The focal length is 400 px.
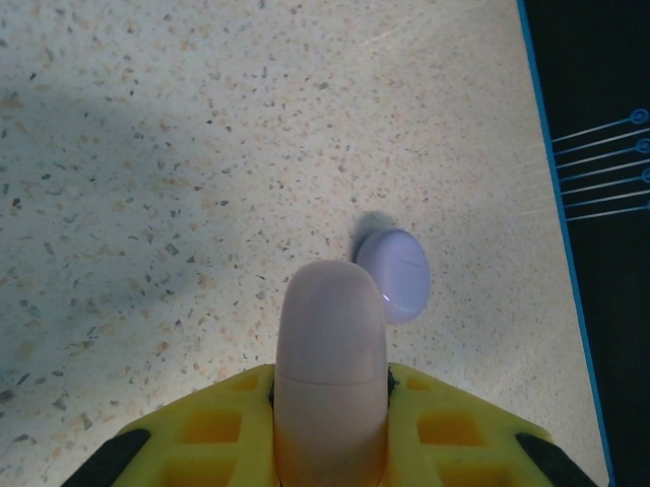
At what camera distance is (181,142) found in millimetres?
144

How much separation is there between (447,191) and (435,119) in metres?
0.05

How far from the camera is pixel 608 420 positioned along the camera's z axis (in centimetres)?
52.1

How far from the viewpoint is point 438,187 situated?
0.28 metres

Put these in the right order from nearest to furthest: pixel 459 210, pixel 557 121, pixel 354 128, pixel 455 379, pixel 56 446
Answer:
pixel 56 446, pixel 354 128, pixel 455 379, pixel 459 210, pixel 557 121

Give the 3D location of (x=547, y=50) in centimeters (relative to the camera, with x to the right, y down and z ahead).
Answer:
(30.6, -26.4, 53.6)

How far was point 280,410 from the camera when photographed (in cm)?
6.5

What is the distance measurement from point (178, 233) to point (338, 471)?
3.97 inches

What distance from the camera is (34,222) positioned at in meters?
0.11

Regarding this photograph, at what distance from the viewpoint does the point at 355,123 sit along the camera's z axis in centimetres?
22.0

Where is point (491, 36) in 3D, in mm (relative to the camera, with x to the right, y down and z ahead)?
(172, -214, 405)

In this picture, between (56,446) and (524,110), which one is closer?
(56,446)

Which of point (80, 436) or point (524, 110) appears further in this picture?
point (524, 110)

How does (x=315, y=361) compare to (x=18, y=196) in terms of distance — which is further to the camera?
(x=18, y=196)

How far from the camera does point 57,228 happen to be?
0.11m

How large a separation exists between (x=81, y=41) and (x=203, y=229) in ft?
0.23

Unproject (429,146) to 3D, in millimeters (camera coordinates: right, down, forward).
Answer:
(73, -67, 276)

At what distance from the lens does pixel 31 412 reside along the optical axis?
0.337 ft

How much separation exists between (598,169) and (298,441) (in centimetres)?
58.5

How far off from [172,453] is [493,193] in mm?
342

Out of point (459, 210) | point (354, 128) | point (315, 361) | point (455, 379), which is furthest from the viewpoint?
point (459, 210)

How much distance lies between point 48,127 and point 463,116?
295 millimetres

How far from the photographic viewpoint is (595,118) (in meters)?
0.51
